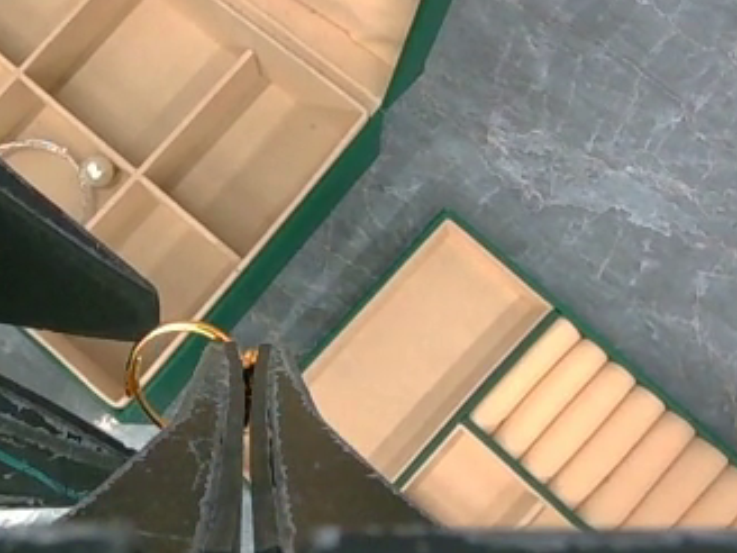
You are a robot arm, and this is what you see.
What's the 3D distance the spot at (598,109) to the spot at (308,515) (centimeters)? Return JSON. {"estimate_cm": 39.5}
Could you work out the distance between the spot at (650,432) and the spot at (91,59) (centimeters)? Return JSON. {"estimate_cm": 32.0}
Say how far the spot at (704,279) is from the spot at (628,82). [centimeters] Return JSON. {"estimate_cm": 10.2}
From where this photo was taken, how far away is the spot at (30,356) (centimeters)? Return JSON. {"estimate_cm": 41.4}
For this image, determine the depth of the spot at (91,59). [centimeters] Return JSON. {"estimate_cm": 43.5}
Along the viewing direction, how far away is the spot at (628,82) (centimeters)? Return JSON. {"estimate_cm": 44.4}
